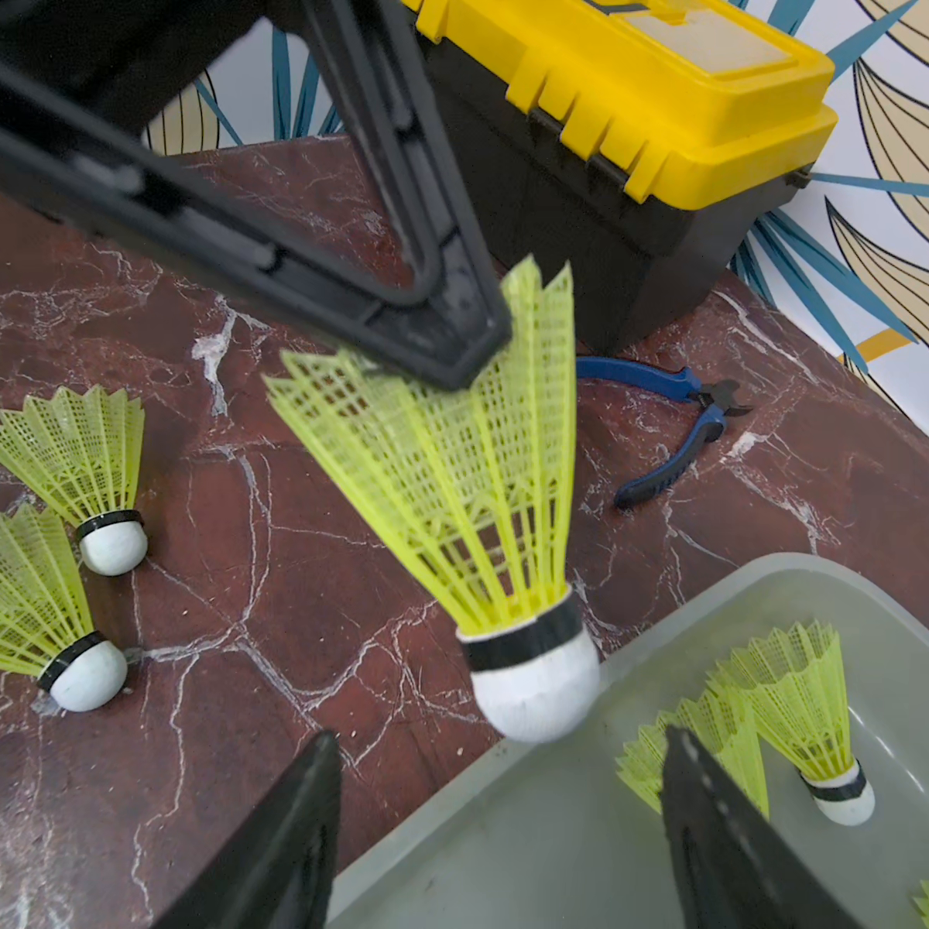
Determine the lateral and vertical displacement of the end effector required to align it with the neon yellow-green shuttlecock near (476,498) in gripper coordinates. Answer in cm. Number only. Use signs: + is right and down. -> [-0.5, -4.1]
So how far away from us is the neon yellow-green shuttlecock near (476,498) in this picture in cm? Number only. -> 9.3
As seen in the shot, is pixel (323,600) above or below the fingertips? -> above
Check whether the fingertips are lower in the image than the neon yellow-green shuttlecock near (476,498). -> yes
